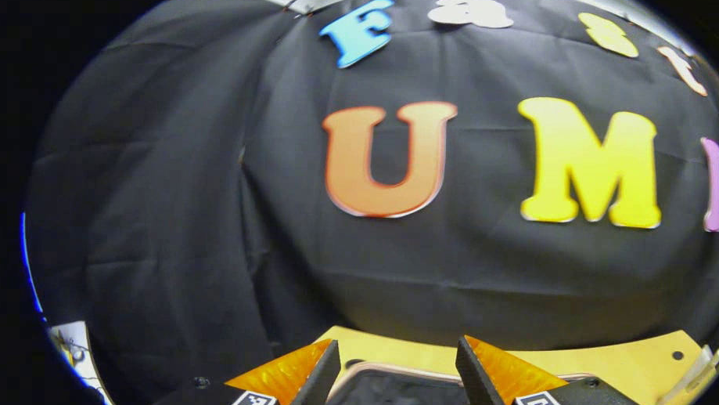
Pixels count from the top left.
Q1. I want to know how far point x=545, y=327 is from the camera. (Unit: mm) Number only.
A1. 337

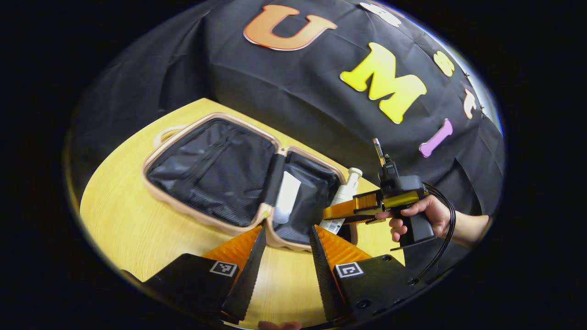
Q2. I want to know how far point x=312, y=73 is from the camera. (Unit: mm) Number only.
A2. 418

